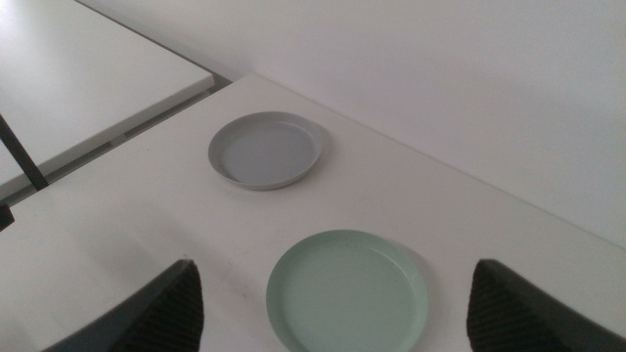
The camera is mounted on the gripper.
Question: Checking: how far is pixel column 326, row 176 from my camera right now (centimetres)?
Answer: 67.3 centimetres

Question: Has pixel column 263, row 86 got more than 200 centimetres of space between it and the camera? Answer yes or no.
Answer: no

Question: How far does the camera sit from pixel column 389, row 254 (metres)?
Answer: 0.560 metres

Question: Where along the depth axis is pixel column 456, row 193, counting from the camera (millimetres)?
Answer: 637 millimetres

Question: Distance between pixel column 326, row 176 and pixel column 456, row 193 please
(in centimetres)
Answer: 19.0 centimetres

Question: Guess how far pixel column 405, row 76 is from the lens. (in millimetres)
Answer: 647 millimetres

